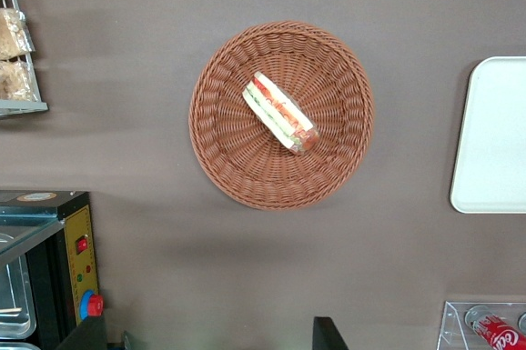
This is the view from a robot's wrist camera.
[request] How far above or below the gripper's pointing line is the sandwich in the wrist camera image, in cm?
[reply] 13.1 cm up
[request] Is the sandwich to the gripper's left or to its right?
[reply] right
[request] How far forward until the jaws are level with the sandwich, in cm?
[reply] around 38.1 cm
